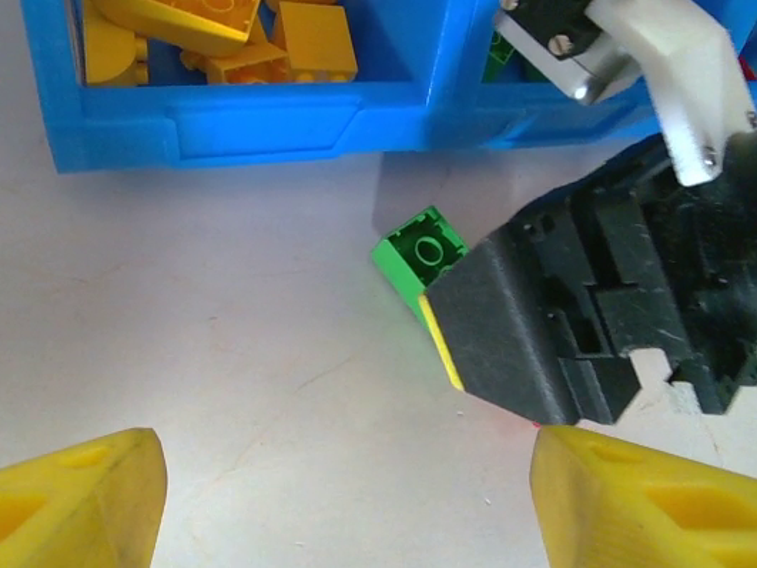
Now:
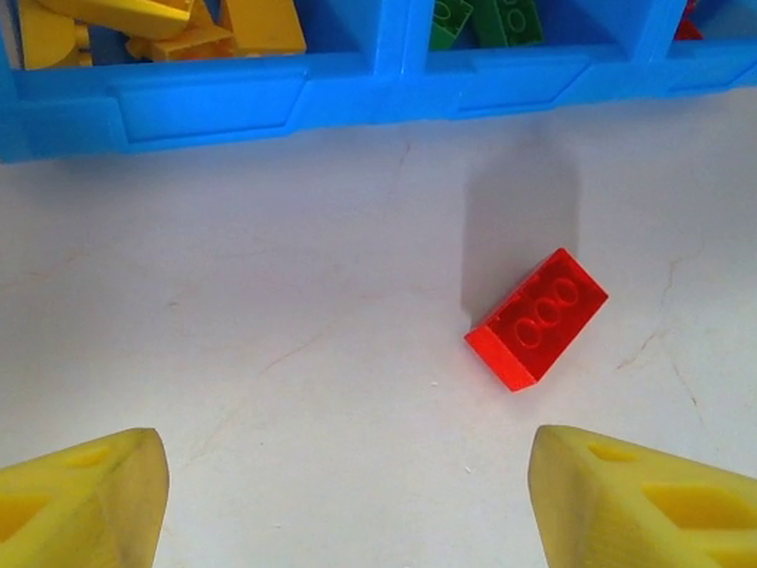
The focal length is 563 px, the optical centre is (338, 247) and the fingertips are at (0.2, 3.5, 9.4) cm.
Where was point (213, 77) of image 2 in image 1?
[267, 102]
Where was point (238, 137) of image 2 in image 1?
[286, 158]
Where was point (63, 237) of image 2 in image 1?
[111, 247]
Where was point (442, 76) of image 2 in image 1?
[492, 108]
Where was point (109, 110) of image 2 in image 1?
[165, 130]
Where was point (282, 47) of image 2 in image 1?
[334, 69]
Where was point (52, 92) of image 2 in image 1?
[114, 111]
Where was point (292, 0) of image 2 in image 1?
[346, 21]
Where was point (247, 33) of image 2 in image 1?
[300, 53]
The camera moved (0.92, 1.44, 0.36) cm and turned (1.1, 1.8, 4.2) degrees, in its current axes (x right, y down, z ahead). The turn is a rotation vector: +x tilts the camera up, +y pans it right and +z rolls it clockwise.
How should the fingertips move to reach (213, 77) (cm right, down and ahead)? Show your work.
In image 1: (267, 102)
Lens distortion: small
With the camera's turn undone = (267, 102) rotated by (-1.1, -1.8, -4.2) degrees = (239, 119)
Shift in y = 119 − 77 = 42 px
Pixels from centre = 119 − 247 = -128 px
Depth = (focal length × move down − pixels from centre × move ahead) / shift = (563 × 1.44 − (-128) × 0.36) / 42 = (810.72 − (-46.08)) / 42 = 856.8 / 42 = 20.4 cm
Right of the camera = (x − centre x) × depth / focal length = (213 − 338) × 20.4 / 563 = -4.5 cm
Down from the camera = (y − centre y) × depth / focal length = (77 − 247) × 20.4 / 563 = -6.2 cm
From the fingertips = (right, down, depth) − fingertips = (-4.5, -6.2, 20.4) − (0.2, 3.5, 9.4) = (-4.7, -9.7, 11.0) cm
If I closed now, would that point be between the fingertips? no
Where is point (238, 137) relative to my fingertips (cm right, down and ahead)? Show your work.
In image 1: (286, 158)
Lens distortion: small
With the camera's turn undone = (286, 158) rotated by (-1.1, -1.8, -4.2) degrees = (262, 173)
Shift in y = 173 − 137 = 36 px
Pixels from centre = 173 − 247 = -74 px
Depth = (focal length × move down − pixels from centre × move ahead) / shift = (563 × 1.44 − (-74) × 0.36) / 36 = (810.72 − (-26.64)) / 36 = 837.36 / 36 = 23.3 cm
Right of the camera = (x − centre x) × depth / focal length = (238 − 338) × 23.3 / 563 = -4.1 cm
Down from the camera = (y − centre y) × depth / focal length = (137 − 247) × 23.3 / 563 = -4.6 cm
From the fingertips = (right, down, depth) − fingertips = (-4.1, -4.6, 23.3) − (0.2, 3.5, 9.4) = (-4.3, -8.1, 13.9) cm
If I closed now, would that point be between the fingertips? no
